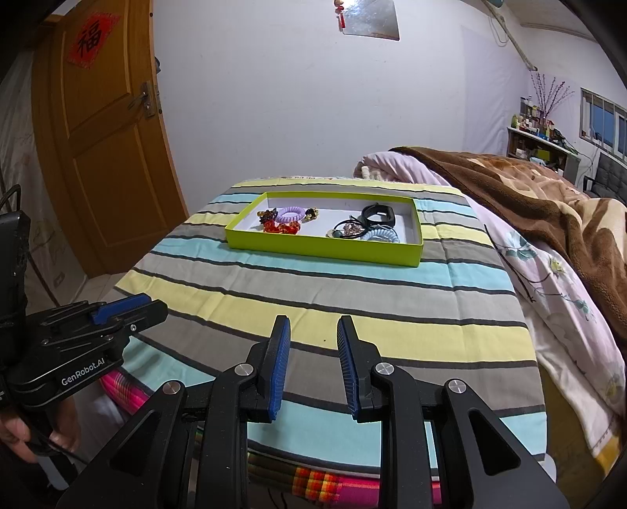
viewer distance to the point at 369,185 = 52cm
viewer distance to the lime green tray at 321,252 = 31cm
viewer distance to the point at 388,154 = 75cm
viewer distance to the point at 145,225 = 108cm
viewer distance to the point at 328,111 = 122cm
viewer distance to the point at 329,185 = 53cm
